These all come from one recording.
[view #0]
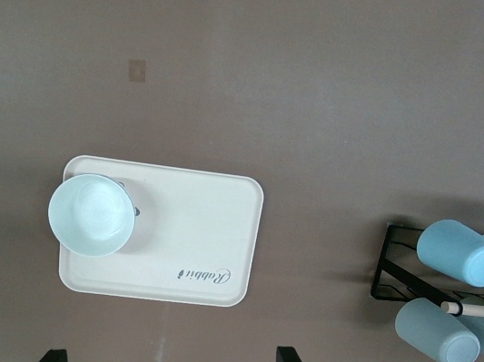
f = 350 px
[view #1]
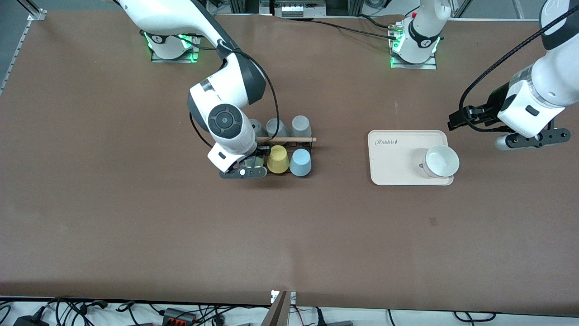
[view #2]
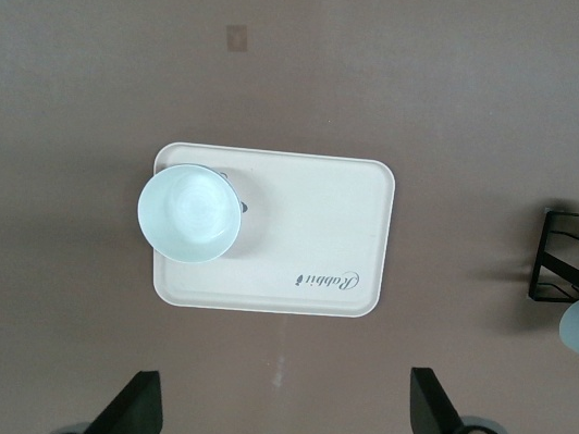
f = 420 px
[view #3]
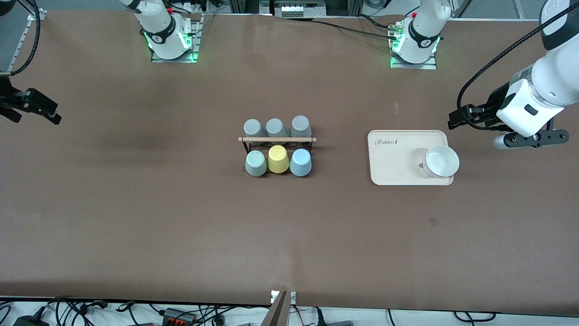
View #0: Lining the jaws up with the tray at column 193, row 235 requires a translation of 0.6 centimeters to the right and 0.5 centimeters up.
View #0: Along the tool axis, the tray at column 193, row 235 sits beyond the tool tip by 40.4 centimeters.
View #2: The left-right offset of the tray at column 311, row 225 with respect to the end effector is 0.6 centimeters to the right.
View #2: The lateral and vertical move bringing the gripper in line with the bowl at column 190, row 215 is 14.8 centimeters to the left and 3.4 centimeters up.
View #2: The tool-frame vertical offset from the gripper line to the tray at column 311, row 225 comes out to 1.7 centimeters up.
